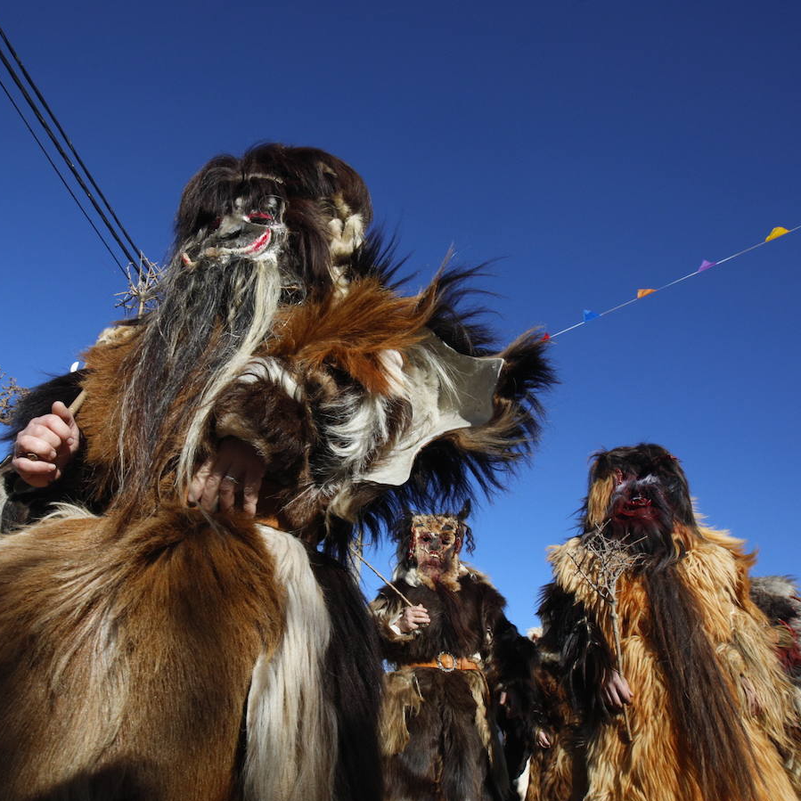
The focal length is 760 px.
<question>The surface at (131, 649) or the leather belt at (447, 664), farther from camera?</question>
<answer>The leather belt at (447, 664)</answer>
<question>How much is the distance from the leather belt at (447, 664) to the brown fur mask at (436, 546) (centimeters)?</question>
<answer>52.7 cm</answer>
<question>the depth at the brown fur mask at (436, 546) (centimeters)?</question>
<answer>345.0 cm</answer>
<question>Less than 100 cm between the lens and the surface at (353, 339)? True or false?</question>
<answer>False</answer>
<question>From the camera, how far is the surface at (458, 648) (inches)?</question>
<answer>125.9 in</answer>
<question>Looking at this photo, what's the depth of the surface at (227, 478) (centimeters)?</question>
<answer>129.6 cm</answer>
